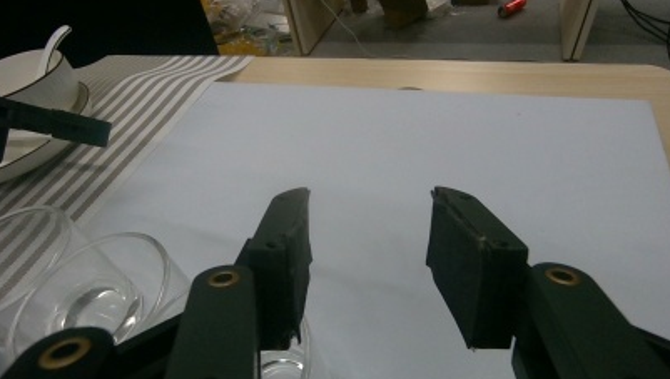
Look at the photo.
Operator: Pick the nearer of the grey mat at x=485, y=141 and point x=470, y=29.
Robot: the grey mat at x=485, y=141
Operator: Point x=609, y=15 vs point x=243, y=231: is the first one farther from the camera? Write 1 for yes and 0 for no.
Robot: 1
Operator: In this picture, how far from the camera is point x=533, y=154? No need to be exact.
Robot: about 0.29 m
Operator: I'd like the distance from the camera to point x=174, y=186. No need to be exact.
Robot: about 0.34 m
